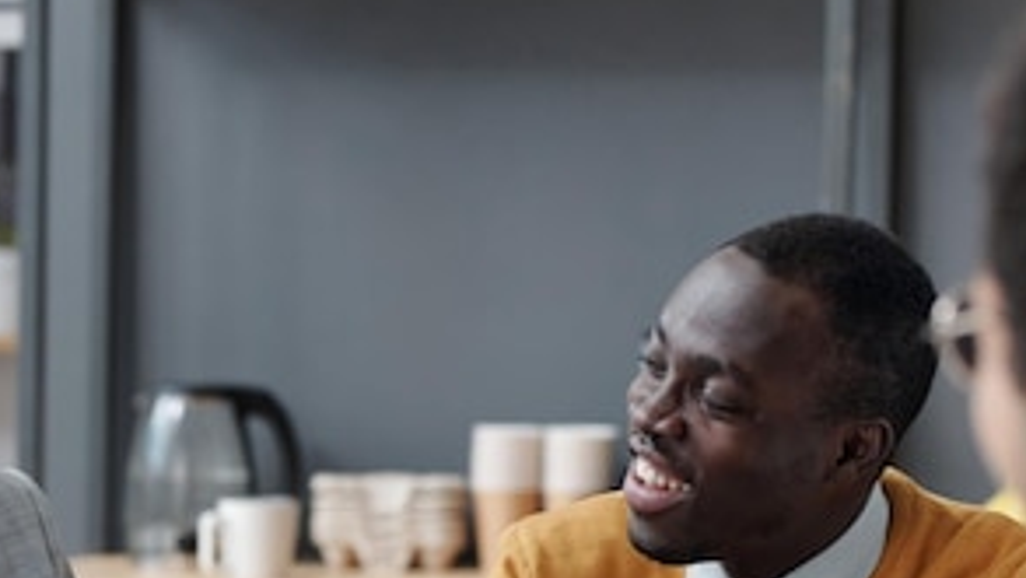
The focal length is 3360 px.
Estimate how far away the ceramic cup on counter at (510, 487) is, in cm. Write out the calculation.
Endpoints: (483, 422), (483, 569)
Actual span ≈ 19.3 cm
Span in pixels = 569 − 422 = 147 px
Depth = focal length × actual span ÷ span in pixels = 3360 × 19.3 ÷ 147 = 441.1 cm
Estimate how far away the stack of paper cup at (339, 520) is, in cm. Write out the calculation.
Endpoints: (336, 472), (336, 568)
Actual span ≈ 13.0 cm
Span in pixels = 568 − 472 = 96 px
Depth = focal length × actual span ÷ span in pixels = 3360 × 13.0 ÷ 96 = 455.0 cm
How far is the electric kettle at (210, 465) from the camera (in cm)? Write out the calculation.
Endpoints: (125, 472), (305, 472)
Actual span ≈ 24.2 cm
Span in pixels = 305 − 125 = 180 px
Depth = focal length × actual span ÷ span in pixels = 3360 × 24.2 ÷ 180 = 451.7 cm
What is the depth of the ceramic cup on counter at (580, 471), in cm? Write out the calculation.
Endpoints: (568, 423), (568, 504)
Actual span ≈ 10.6 cm
Span in pixels = 504 − 423 = 81 px
Depth = focal length × actual span ÷ span in pixels = 3360 × 10.6 ÷ 81 = 439.7 cm
